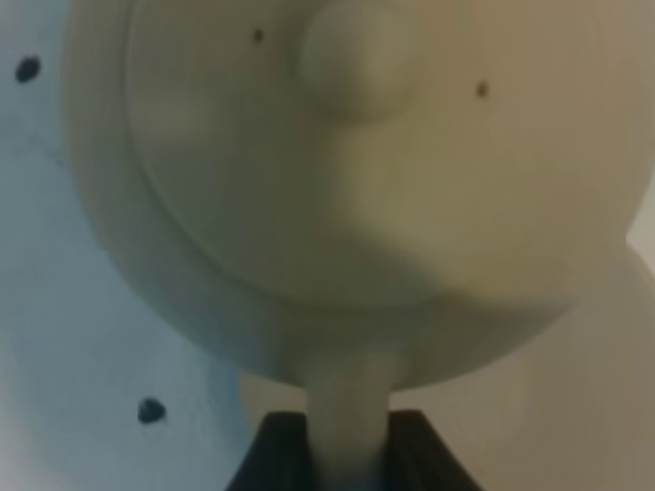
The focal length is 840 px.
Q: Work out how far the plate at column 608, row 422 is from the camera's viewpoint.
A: ~8.0 in
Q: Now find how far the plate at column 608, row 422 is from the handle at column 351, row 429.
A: ~4.7 in
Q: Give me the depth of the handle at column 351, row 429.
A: ~4.2 in
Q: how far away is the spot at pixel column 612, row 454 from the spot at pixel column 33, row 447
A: ~6.1 in
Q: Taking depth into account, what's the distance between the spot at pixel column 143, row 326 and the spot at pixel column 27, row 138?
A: ~2.4 in
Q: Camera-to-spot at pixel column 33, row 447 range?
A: ~9.5 in
